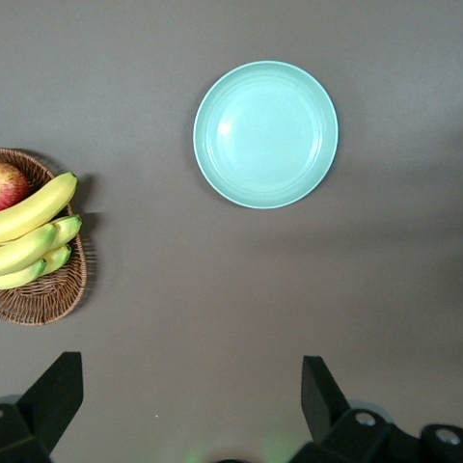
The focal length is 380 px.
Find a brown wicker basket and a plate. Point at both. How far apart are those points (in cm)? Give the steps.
Brown wicker basket: at (46, 299), depth ~ 60.8 cm
Plate: at (265, 124), depth ~ 53.0 cm
Offset across the image ~ 43.4 cm
Depth offset = 60.8 - 53.0 = 7.8 cm
Total distance = sqrt(offset across the image**2 + depth offset**2) = sqrt(43.4**2 + 7.8**2) = 44.1 cm
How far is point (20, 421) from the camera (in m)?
0.104
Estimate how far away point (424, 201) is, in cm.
54.9
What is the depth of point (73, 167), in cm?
56.3
